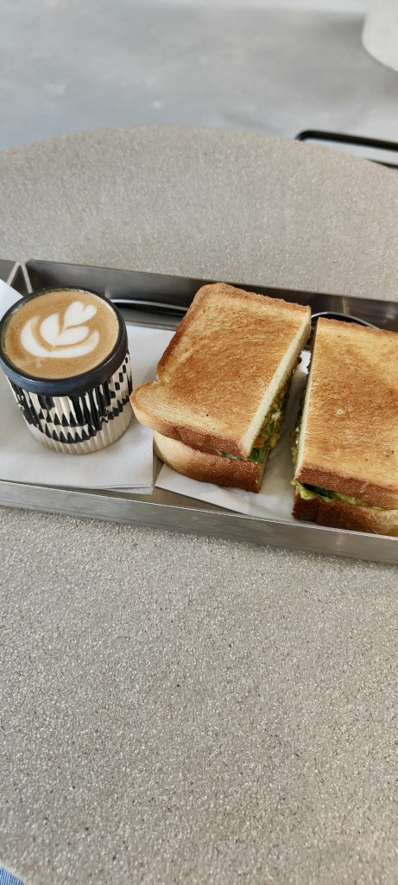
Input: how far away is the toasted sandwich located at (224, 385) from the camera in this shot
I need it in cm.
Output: ~55.3cm.
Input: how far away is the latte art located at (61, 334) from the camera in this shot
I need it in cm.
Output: ~53.1cm.
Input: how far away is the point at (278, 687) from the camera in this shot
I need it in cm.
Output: ~48.4cm.
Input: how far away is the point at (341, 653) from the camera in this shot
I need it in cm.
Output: ~49.7cm.
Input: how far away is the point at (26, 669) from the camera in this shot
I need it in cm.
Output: ~48.6cm.
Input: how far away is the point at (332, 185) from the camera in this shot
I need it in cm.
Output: ~74.4cm.
